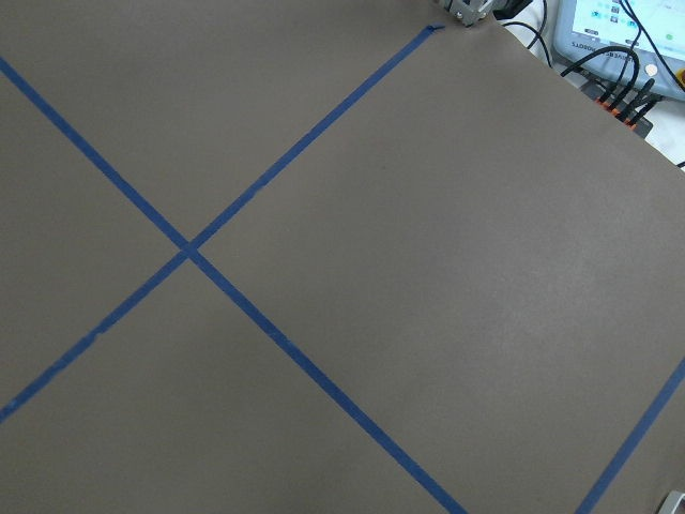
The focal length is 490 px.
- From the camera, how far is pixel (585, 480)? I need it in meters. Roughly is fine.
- 0.41 m.
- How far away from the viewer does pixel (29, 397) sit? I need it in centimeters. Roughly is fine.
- 40 cm.
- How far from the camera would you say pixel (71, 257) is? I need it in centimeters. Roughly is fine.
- 43 cm.
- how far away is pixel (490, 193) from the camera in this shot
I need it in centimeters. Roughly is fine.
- 48 cm.
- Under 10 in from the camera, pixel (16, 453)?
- No.
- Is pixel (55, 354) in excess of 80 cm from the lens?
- No.
